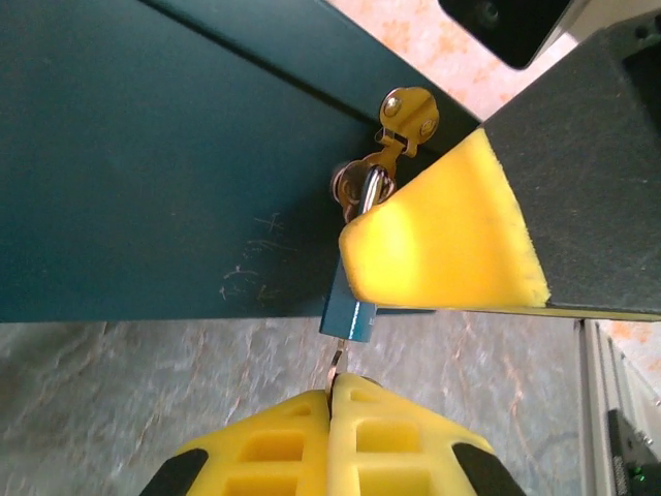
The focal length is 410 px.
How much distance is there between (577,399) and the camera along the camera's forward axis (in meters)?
0.395

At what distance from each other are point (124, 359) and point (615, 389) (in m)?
0.566

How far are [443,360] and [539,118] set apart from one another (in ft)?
0.733

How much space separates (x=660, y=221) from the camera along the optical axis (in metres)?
0.071

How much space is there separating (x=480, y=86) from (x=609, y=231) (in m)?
0.614

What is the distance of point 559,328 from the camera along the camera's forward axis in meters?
0.478

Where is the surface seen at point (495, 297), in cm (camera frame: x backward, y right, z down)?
(-7.5, 3.1, 0.9)

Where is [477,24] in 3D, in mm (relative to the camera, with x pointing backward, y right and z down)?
(-135, 51, -75)

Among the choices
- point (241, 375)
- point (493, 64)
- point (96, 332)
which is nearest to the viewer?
point (96, 332)

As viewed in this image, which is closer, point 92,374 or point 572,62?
point 572,62

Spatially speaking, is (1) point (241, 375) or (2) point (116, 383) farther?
(1) point (241, 375)

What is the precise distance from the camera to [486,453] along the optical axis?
0.200 ft

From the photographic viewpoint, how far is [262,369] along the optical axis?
176 millimetres

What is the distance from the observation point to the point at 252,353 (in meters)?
0.176

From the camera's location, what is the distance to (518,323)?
0.399 meters

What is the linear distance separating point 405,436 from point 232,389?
0.106 meters

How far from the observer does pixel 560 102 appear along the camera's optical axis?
0.254 ft
